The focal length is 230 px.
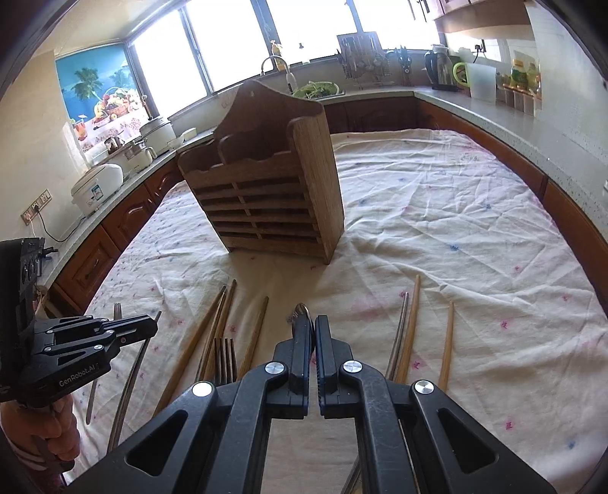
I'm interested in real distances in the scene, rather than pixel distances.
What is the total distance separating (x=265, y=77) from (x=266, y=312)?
5.771ft

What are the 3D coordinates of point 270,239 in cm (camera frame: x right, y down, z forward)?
(-4.0, -2.3, 24.3)

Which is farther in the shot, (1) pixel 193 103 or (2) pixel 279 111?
(1) pixel 193 103

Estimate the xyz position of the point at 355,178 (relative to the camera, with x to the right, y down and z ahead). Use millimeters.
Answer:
(73, -128, 345)

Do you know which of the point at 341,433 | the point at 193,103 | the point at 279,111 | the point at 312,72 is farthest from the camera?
the point at 193,103

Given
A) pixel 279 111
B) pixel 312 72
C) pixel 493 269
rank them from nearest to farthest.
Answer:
pixel 493 269 → pixel 279 111 → pixel 312 72

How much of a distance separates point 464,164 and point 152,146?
186.6 centimetres

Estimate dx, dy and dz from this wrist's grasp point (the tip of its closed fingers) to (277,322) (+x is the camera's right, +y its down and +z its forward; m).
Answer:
(-0.029, 0.017, 0.070)

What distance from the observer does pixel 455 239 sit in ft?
0.683

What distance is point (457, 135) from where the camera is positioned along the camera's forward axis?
0.381 meters

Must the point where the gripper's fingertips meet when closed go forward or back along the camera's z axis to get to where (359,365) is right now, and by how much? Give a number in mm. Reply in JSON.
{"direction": "back", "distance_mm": 49}

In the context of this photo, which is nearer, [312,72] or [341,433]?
[341,433]

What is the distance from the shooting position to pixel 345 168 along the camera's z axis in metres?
0.378

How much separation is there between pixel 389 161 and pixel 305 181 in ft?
0.867

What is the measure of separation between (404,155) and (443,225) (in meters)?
0.211

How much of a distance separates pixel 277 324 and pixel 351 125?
3.741ft

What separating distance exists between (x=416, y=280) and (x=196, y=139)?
1553 mm

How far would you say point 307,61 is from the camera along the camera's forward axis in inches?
47.79

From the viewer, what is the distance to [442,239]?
21.3 centimetres

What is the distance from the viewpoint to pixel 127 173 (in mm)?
1183

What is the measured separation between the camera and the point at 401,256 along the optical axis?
214 millimetres

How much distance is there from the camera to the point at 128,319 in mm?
155

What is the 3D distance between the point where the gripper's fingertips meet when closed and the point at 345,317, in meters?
0.063

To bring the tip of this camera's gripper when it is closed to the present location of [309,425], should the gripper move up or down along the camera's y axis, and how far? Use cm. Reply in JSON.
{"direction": "down", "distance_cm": 7.4}

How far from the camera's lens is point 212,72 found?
1.398 m

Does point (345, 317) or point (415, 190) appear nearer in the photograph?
point (345, 317)

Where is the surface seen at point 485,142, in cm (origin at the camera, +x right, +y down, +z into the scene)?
(43.4, -29.1, 39.8)
